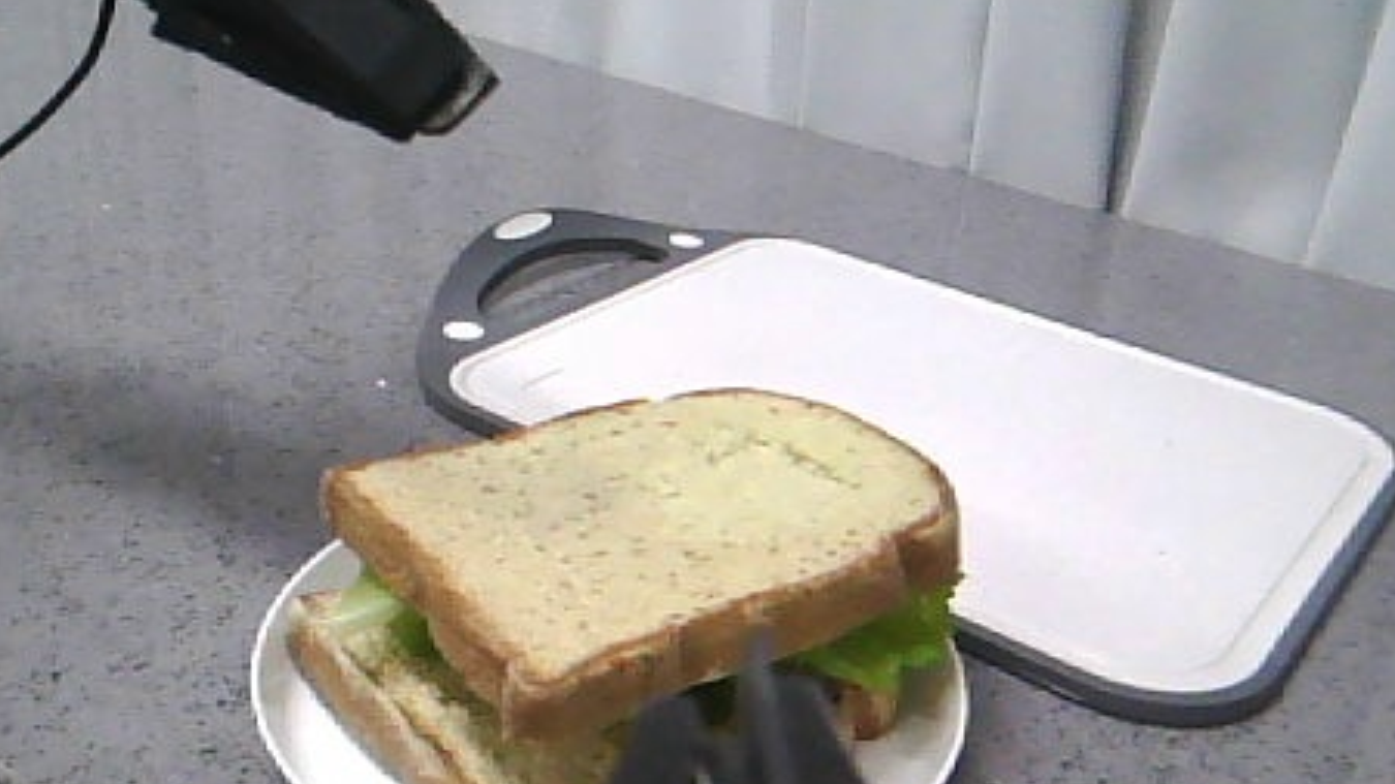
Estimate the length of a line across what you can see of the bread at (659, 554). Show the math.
True span: about 13.7 cm
Edge pixels: (422, 610), (950, 487)
Span in pixels = sqrt((950 - 422)^2 + (610 - 487)^2) = 542 px
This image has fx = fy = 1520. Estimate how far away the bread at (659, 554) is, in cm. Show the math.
Distance from the camera = focal length * true span / span in pixels = 1520 * 13.7 / 542 = 38.4 cm
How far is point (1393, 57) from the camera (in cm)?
72.6
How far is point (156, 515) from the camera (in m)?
0.48
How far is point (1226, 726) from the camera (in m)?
0.43
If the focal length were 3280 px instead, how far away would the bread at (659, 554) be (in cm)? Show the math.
Distance from the camera = focal length * true span / span in pixels = 3280 * 13.7 / 542 = 82.9 cm
